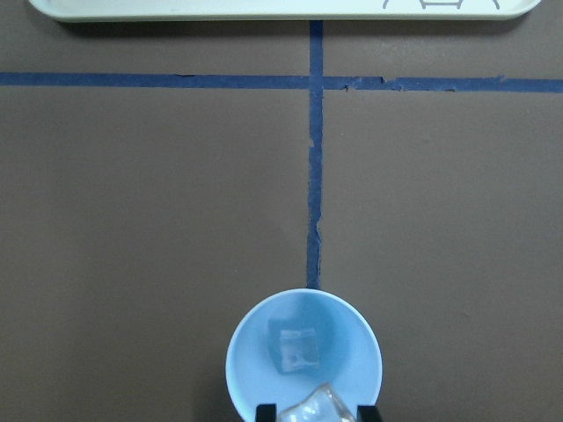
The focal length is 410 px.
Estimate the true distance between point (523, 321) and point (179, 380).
242 millimetres
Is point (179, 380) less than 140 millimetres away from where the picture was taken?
no
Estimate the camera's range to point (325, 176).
289 millimetres
